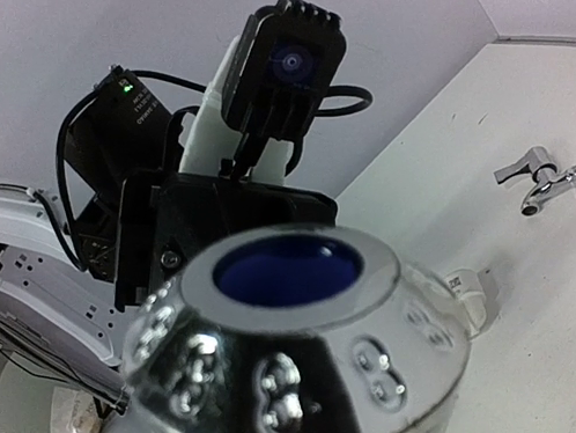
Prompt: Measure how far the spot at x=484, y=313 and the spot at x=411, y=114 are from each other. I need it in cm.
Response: Approx. 45.7 centimetres

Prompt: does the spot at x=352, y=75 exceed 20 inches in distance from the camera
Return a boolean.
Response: True

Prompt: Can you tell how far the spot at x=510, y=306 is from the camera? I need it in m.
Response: Approx. 0.308 metres

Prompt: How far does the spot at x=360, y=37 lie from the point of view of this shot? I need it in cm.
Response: Approx. 60.9 centimetres

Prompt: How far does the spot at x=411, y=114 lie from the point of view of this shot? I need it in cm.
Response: Approx. 67.5 centimetres

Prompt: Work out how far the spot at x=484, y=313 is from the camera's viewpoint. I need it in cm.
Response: Approx. 30.8 centimetres

